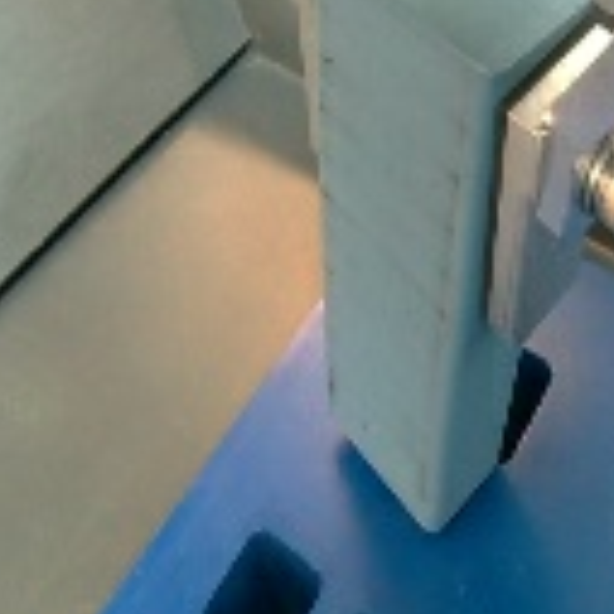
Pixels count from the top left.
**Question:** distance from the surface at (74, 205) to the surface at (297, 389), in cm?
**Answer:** 17.6 cm.

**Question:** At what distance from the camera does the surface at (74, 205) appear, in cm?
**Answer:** 35.0 cm.

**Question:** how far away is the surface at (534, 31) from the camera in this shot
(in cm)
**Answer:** 11.1 cm.

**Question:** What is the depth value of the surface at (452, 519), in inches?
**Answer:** 7.2 in.

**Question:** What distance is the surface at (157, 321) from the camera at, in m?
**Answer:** 0.310 m.

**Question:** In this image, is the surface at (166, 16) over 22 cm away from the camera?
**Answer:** Yes.

